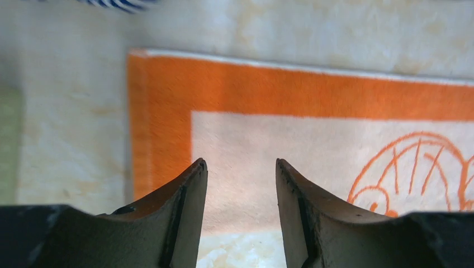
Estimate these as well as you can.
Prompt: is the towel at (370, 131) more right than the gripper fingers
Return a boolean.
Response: True

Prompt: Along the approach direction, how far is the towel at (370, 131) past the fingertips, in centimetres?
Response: 10.3 centimetres

